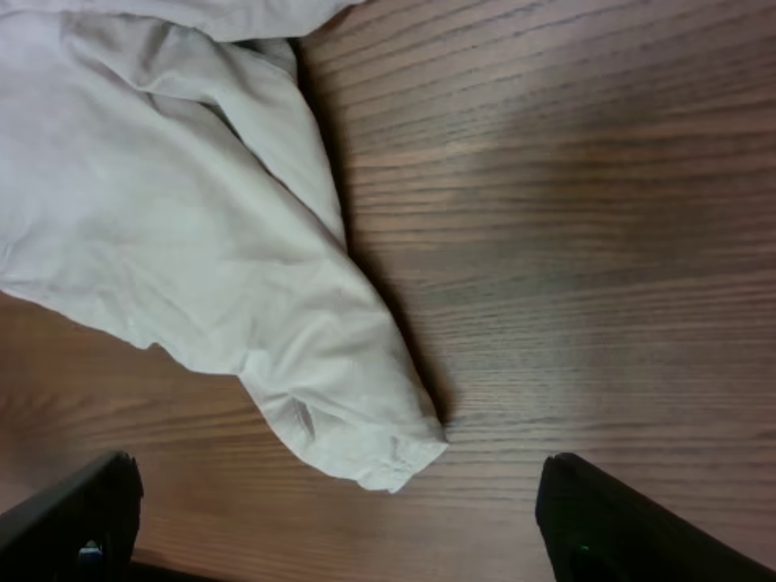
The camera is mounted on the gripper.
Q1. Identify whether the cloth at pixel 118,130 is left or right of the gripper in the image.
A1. Left.

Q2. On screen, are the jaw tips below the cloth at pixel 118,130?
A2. Yes.

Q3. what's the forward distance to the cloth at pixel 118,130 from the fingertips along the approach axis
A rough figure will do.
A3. About 25 cm.

